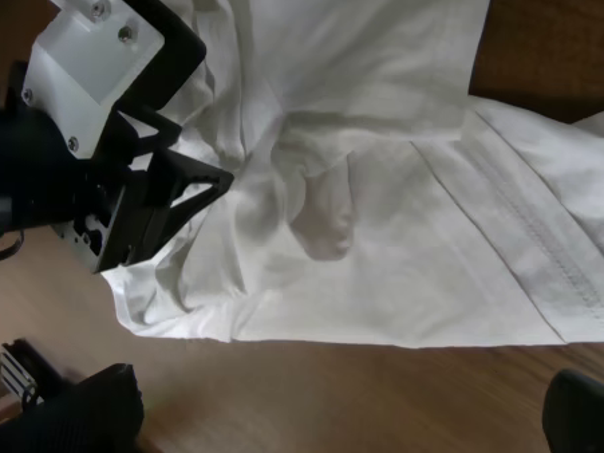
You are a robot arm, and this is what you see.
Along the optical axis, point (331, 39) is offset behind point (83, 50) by 7.7cm.
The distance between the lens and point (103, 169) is 21.5cm.
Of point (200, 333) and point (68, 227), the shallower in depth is point (68, 227).
